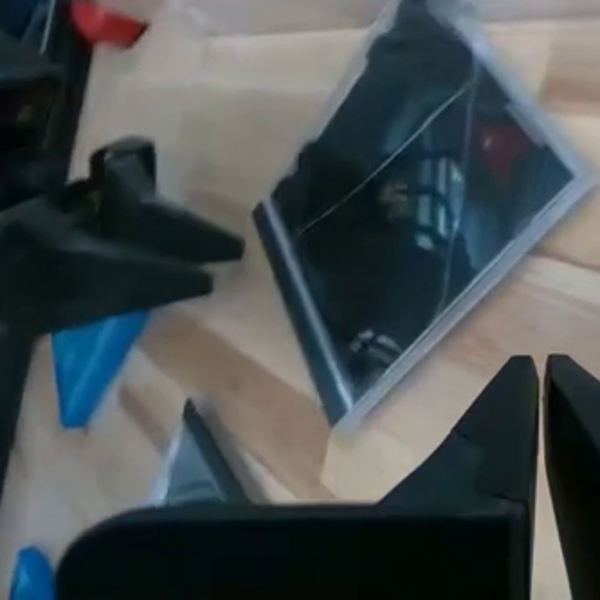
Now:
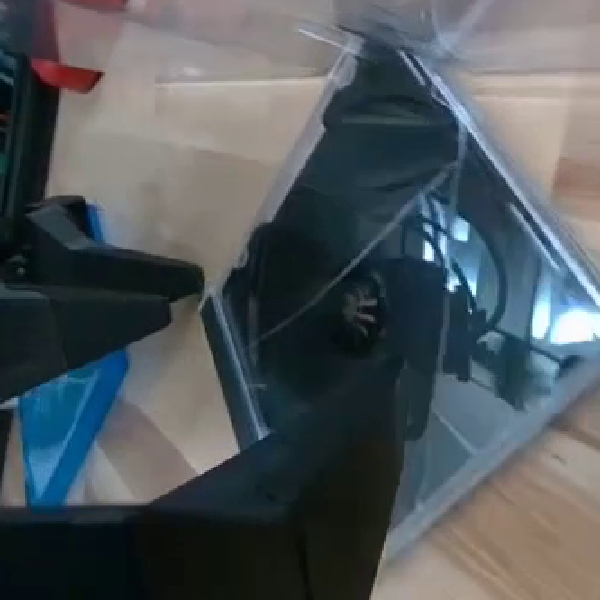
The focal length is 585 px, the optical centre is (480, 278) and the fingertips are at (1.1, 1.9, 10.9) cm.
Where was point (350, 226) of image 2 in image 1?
[384, 136]
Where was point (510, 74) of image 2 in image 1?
[514, 20]
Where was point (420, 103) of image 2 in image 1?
[444, 41]
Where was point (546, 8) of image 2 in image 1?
out of view
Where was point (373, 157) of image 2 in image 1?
[406, 81]
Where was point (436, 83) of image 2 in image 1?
[458, 27]
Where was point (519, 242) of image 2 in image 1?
[516, 134]
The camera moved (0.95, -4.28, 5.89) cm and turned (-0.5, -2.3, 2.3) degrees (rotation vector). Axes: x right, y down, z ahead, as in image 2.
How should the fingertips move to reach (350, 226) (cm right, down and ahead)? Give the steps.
Same point in image 1: (384, 136)
Lens distortion: small
Corrected for the turn = (384, 136) rotated by (0.5, 2.3, -2.3) degrees = (402, 135)
Parallax in y = 135 - 226 = -91 px
Pixels from centre = 135 - 278 = -143 px
Depth = (focal length * move down - pixels from centre * move ahead) / parallax = (585 * (-4.28) - (-143) * 5.89) / (-91) = (-2503.8 - (-842.27)) / (-91) = -1661.53 / (-91) = 18.3 cm
Right of the camera = (x - centre x) * depth / focal length = (350 - 480) * 18.3 / 585 = -4.1 cm
Down from the camera = (y - centre y) * depth / focal length = (226 - 278) * 18.3 / 585 = -1.6 cm
From the fingertips = (right, down, depth) - fingertips = (-4.1, -1.6, 18.3) - (1.1, 1.9, 10.9) = (-5.2, -3.5, 7.4) cm
Between the fingers? no
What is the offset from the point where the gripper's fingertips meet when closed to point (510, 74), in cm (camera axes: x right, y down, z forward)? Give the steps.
Same point in image 1: (514, 20)
Lens distortion: small
Corrected for the turn = (514, 20) rotated by (0.5, 2.3, -2.3) degrees = (527, 12)
Parallax in y = 12 - 74 = -62 px
Pixels from centre = 12 - 278 = -266 px
Depth = (focal length * move down - pixels from centre * move ahead) / parallax = (585 * (-4.28) - (-266) * 5.89) / (-62) = (-2503.8 - (-1566.74)) / (-62) = -937.06 / (-62) = 15.1 cm
Right of the camera = (x - centre x) * depth / focal length = (510 - 480) * 15.1 / 585 = 0.8 cm
Down from the camera = (y - centre y) * depth / focal length = (74 - 278) * 15.1 / 585 = -5.3 cm
From the fingertips = (right, down, depth) - fingertips = (0.8, -5.3, 15.1) - (1.1, 1.9, 10.9) = (-0.3, -7.2, 4.2) cm
Between the fingers? no
